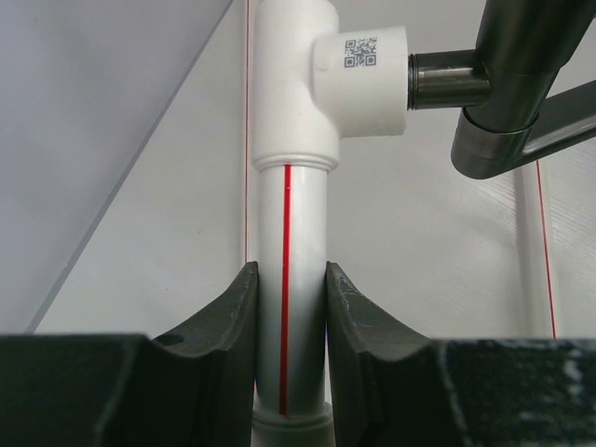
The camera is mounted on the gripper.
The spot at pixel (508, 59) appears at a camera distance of 12.7cm.
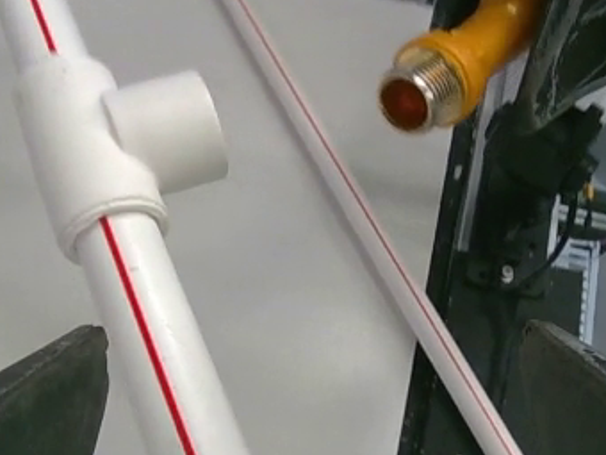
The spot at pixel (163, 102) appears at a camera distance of 23.8cm.
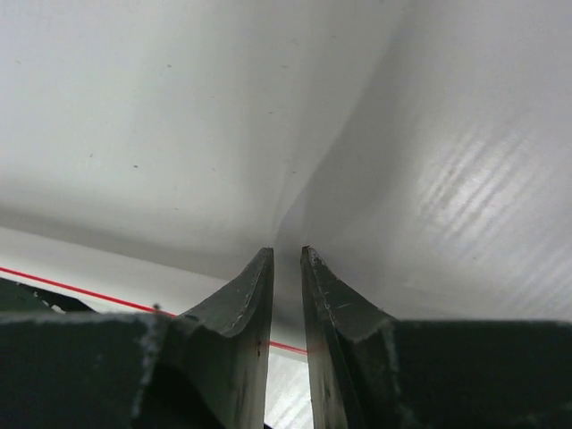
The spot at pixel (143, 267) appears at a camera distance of 17.3cm.
